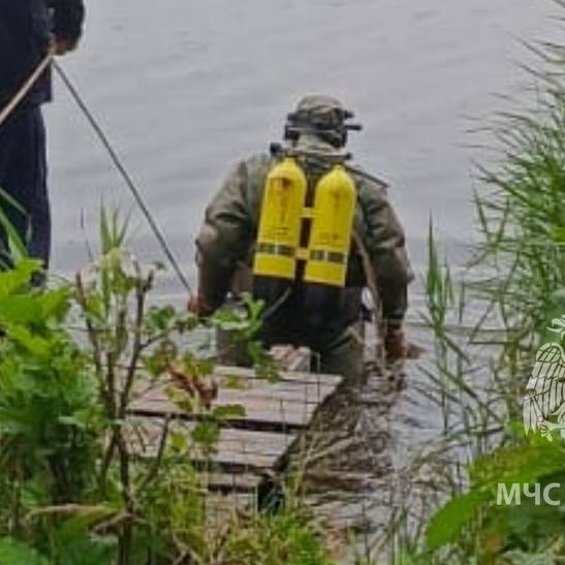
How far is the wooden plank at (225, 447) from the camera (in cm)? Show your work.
Opposite edges: (130, 434), (289, 452)
True size ~ 33.9 cm
Size in the image = sqrt((289 - 130)**2 + (452 - 434)**2) = 160 px
Focal length ~ 2350 px
Distance = focal length * true size / size in the image = 2350 * 33.9 / 160 = 497.9 cm
